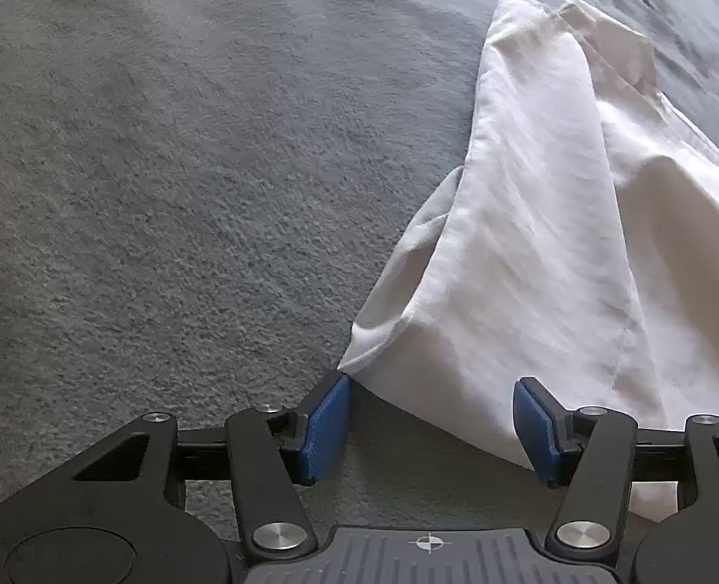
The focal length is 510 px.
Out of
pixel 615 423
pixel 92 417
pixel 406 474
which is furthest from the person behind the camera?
pixel 406 474

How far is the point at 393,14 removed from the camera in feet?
0.77

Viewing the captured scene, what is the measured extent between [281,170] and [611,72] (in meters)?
0.22

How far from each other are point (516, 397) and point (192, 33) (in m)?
0.18

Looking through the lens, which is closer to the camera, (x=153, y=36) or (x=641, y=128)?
(x=153, y=36)

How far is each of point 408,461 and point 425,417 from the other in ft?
0.05

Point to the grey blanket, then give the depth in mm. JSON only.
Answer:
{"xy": [156, 123], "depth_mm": 162}

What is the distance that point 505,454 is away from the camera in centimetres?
15.7

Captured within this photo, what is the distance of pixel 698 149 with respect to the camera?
302mm

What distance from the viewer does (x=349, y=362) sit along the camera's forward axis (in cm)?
15.2

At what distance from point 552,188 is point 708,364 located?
132mm

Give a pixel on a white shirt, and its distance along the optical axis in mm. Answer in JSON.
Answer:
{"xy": [574, 253], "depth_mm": 194}

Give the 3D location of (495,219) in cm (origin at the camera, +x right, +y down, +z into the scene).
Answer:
(4.8, -2.6, 17.7)

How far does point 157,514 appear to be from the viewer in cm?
6.8

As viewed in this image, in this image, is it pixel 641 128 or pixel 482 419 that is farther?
pixel 641 128

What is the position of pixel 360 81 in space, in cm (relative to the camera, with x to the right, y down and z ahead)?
(-0.1, -8.9, 20.7)

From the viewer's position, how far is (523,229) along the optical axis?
0.605 feet

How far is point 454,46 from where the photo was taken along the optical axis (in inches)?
9.62

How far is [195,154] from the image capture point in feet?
0.54
